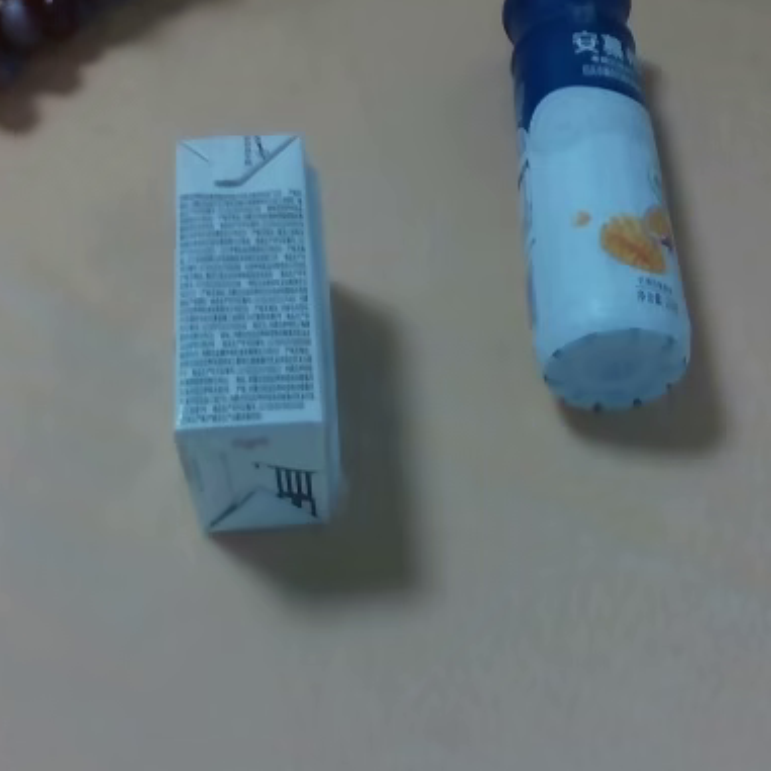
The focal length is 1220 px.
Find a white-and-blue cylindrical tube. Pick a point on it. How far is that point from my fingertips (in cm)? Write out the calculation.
Where the fingertips would meet: at (444, 747), depth ≈ 12.0 cm
White-and-blue cylindrical tube: at (602, 189), depth ≈ 40.4 cm
Ahead = object depth - fingertip depth = 40.4 - 12.0 = 28.4 cm
Right of the fingertips ≈ 6.3 cm
Down from the fingertips ≈ -11.2 cm
Total distance = √(ahead² + right² + down²) = √(28.4² + 6.3² + (-11.2)²) = 31.2 cm
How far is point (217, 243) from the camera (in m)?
0.362
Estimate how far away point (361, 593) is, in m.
0.382
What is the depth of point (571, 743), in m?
0.358
